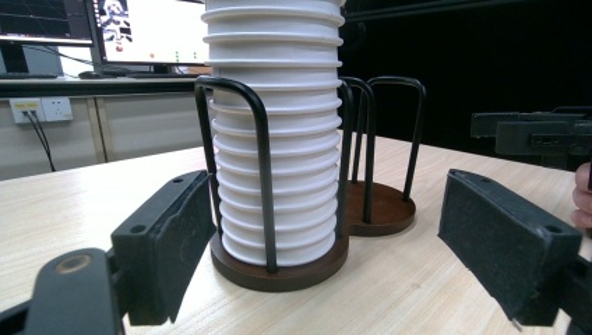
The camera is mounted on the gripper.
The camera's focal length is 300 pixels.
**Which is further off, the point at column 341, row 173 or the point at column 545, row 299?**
In this photo, of the point at column 341, row 173 and the point at column 545, row 299, the more distant one is the point at column 341, row 173.

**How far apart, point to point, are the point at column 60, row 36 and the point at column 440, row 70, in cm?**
The real-world distance between the point at column 60, row 36 and the point at column 440, row 70 is approximately 162.2 centimetres.

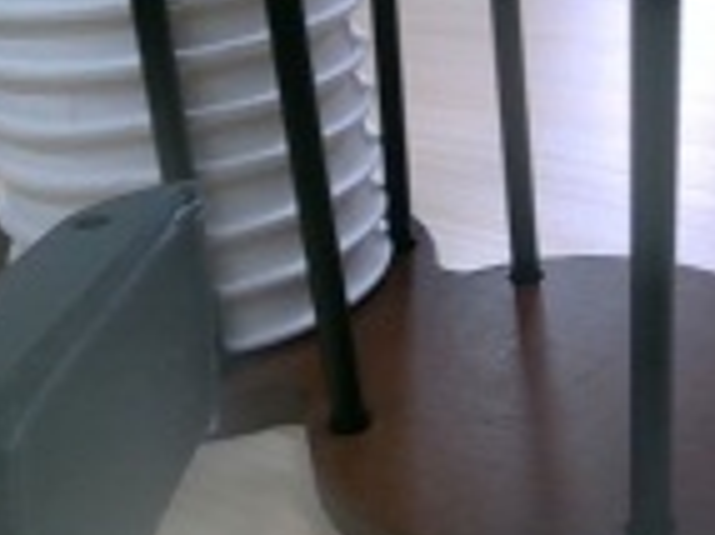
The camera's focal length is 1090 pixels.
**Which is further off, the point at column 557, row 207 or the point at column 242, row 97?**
In this photo, of the point at column 557, row 207 and the point at column 242, row 97, the more distant one is the point at column 557, row 207.

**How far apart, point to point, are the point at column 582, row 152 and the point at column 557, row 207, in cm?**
The real-world distance between the point at column 582, row 152 and the point at column 557, row 207 is approximately 4.5 centimetres.

